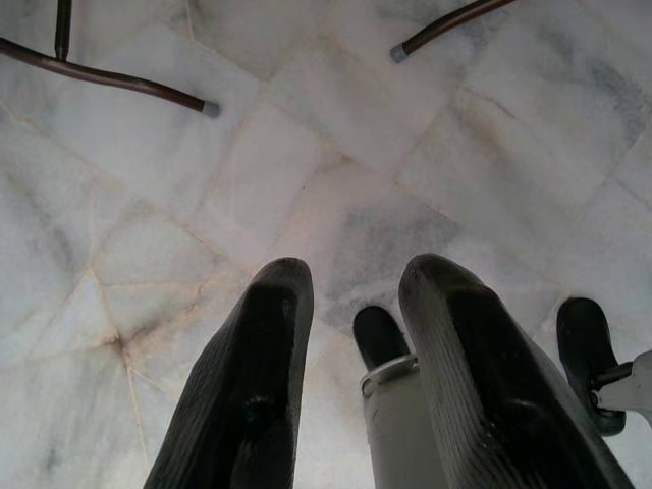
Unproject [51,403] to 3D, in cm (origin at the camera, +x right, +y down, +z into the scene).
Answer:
(-46.9, 26.5, 69.6)

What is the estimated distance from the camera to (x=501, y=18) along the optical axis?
2.326 ft

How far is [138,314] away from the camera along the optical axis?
70.0 cm

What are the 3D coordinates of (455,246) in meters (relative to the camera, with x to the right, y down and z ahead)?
(0.204, -0.001, 0.671)

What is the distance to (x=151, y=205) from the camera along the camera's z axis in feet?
2.373

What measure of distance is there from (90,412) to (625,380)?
796mm

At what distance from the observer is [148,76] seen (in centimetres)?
75.7

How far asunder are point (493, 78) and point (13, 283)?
2.981 feet

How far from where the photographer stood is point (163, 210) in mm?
720

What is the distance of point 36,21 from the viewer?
2.656 feet

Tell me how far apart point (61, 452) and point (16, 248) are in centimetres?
36.3

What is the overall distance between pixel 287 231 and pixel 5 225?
20.51 inches

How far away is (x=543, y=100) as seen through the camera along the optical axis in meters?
0.689

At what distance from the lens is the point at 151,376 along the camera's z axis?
68.5 centimetres

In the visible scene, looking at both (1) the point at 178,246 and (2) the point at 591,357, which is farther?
(1) the point at 178,246

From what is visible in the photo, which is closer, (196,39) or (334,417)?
(334,417)

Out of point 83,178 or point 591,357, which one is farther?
point 83,178

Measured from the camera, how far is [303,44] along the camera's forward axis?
2.415ft

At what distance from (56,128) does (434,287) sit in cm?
89.5

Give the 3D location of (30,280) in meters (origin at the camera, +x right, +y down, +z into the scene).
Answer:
(-0.530, 0.060, 0.729)

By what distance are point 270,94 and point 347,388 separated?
51.7cm
